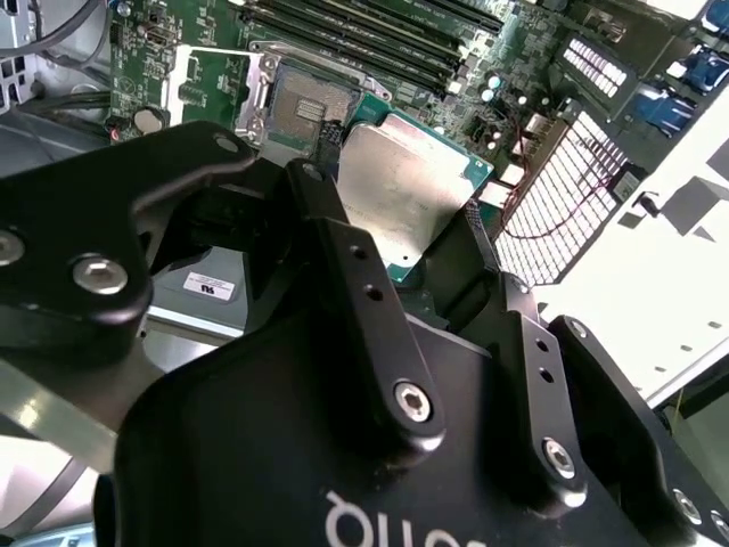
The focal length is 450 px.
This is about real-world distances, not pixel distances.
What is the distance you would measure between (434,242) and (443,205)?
14 mm

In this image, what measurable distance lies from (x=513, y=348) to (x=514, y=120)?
0.877 ft

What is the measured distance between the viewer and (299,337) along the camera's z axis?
0.08 meters

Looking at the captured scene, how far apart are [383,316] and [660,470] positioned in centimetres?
6.7

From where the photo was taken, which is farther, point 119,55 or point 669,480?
point 119,55

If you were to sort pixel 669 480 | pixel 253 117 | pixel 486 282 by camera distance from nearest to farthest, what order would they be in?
1. pixel 669 480
2. pixel 486 282
3. pixel 253 117

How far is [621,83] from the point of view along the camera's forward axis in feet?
0.72

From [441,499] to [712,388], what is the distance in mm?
2559

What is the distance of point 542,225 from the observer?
287 mm

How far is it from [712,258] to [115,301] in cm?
50.1

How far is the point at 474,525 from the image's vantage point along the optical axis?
65 mm

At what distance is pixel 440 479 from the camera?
68mm

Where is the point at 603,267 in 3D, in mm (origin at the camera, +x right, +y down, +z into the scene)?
(119, -2, 222)

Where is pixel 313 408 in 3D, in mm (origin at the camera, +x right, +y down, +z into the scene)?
(-7, 21, 68)

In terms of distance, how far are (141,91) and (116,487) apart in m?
0.34

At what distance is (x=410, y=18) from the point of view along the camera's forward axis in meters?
0.29

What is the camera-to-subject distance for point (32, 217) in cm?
6.8

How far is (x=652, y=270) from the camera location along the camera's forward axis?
42.6cm

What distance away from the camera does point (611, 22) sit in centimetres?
24.0

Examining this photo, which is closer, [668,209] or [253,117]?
[253,117]

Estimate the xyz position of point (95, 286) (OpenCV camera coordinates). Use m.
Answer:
(-0.038, 0.002, 0.064)

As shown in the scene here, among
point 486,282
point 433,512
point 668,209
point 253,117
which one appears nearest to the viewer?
point 433,512

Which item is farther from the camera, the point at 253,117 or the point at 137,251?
the point at 253,117
